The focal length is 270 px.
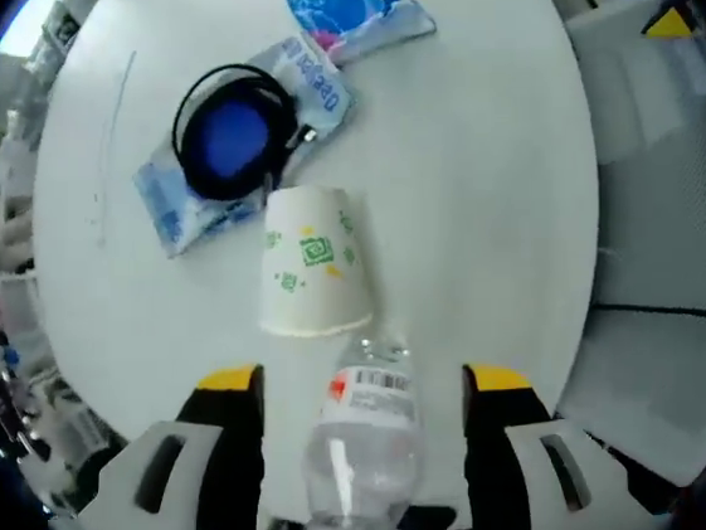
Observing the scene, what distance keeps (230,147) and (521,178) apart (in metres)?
0.228

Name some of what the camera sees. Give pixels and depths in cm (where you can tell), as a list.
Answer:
- paper cup (315, 277): 14.3 cm
- white round table (488, 145): 16.9 cm
- light blue packet (179, 214): 19.9 cm
- blue tissue pack (353, 0)
- clear water bottle (363, 441)

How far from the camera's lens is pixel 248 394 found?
8.2 centimetres

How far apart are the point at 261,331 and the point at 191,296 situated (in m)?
0.082

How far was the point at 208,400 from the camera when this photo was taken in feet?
0.247

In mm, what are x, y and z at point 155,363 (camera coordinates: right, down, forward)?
(-253, 128, 255)

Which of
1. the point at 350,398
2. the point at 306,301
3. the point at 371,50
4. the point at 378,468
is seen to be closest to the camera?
the point at 378,468

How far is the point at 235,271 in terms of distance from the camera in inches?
8.42

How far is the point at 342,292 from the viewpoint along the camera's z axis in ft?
0.495

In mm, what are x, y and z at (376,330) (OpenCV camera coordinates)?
(19, 51, 205)

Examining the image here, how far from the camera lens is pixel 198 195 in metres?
0.193

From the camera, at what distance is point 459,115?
16.8 centimetres

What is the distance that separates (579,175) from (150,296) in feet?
1.467

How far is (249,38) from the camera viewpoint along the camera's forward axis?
17.5 cm

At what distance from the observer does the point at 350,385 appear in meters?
0.125

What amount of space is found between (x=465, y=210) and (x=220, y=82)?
0.229 m

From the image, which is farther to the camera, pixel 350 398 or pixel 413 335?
pixel 413 335
